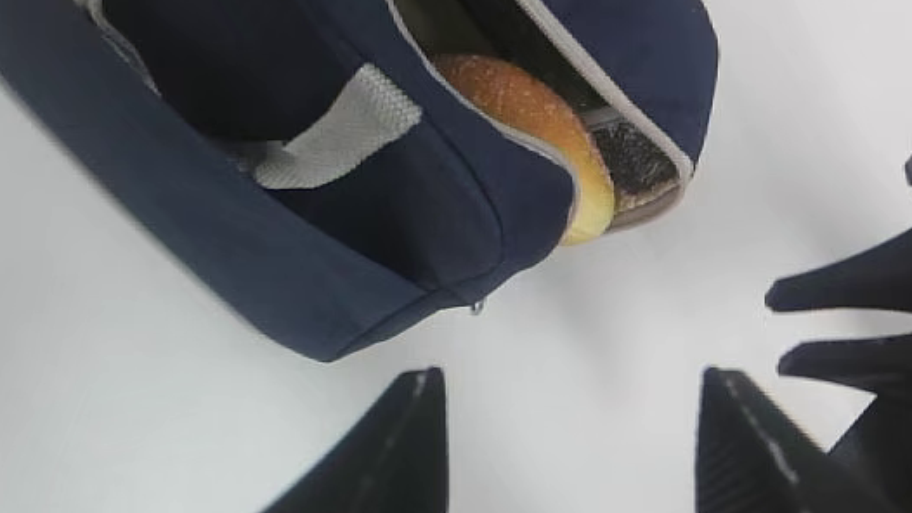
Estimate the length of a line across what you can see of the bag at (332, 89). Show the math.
Physical size ≈ 27.1 cm
Edge pixels: (14, 89), (713, 89)
Apparent size = 713 - 14 = 699 px
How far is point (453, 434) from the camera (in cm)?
41.0
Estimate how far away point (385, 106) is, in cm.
23.6
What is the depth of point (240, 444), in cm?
36.2
